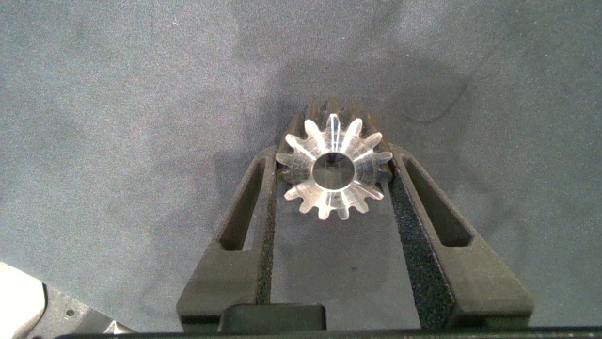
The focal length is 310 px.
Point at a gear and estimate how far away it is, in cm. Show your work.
Position in the image: (335, 182)
Opposite edges: (277, 153), (378, 178)
Span in the image = √((378 − 277)² + (178 − 153)²) = 104 px
Real span ≈ 3.7 cm
Depth = focal length × real span ÷ span in the image = 310 × 3.7 ÷ 104 = 11.0 cm
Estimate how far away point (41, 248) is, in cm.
17.1
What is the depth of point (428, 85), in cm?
11.5
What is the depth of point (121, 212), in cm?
15.5
